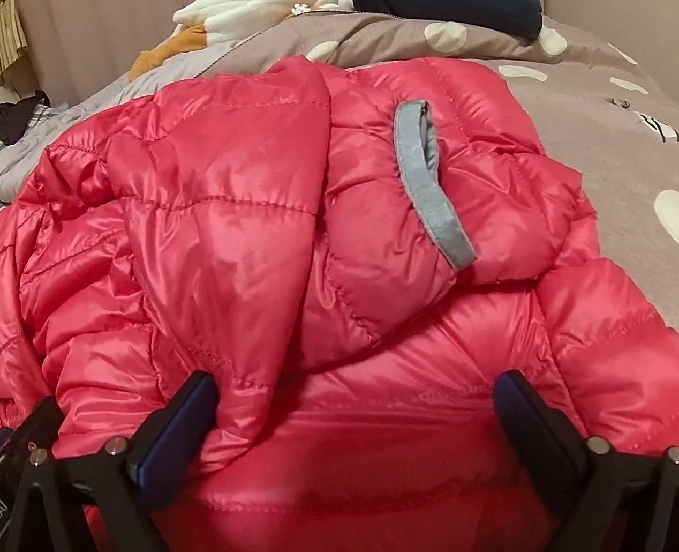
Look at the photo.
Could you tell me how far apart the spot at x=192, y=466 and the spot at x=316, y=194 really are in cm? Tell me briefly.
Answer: I get 9.1 centimetres.
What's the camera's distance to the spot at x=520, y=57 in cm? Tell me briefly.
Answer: Estimated at 33.5 centimetres.
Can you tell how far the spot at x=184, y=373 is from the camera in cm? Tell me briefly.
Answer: It's roughly 10.0 centimetres from the lens.
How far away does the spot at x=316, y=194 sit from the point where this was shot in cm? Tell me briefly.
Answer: Estimated at 9.0 centimetres.
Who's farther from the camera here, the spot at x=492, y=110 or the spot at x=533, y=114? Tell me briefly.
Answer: The more distant is the spot at x=533, y=114.
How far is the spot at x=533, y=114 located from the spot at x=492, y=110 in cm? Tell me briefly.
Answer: I'd say 14.0 centimetres.
